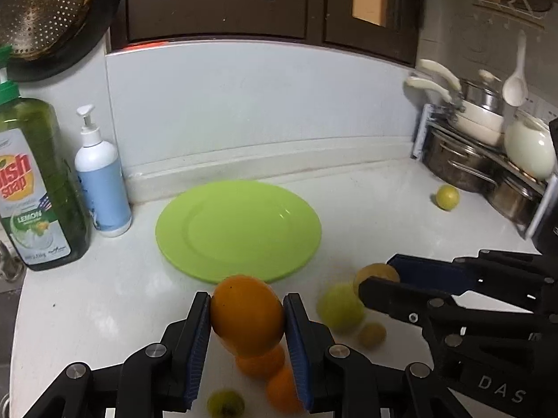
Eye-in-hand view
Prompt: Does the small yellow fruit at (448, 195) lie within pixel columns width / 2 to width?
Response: Yes.

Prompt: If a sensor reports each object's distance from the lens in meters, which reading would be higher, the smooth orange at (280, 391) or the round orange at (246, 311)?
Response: The smooth orange.

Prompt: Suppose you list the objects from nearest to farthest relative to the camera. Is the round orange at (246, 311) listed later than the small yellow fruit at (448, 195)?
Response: No.

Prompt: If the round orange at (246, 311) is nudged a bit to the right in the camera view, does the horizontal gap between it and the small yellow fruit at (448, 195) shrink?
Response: Yes.

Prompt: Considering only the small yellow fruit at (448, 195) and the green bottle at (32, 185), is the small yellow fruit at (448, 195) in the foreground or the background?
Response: The background.

